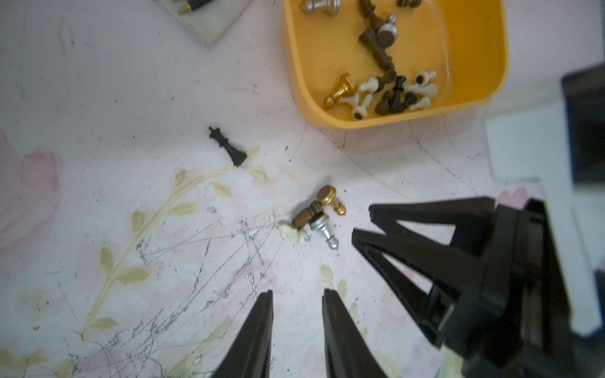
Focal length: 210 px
| the gold pawn at (326, 194) sideways distance from gripper | Right: 1.2 inches |
| TCP advance needed to reach the gold pawn at (326, 194) | 5.7 inches |
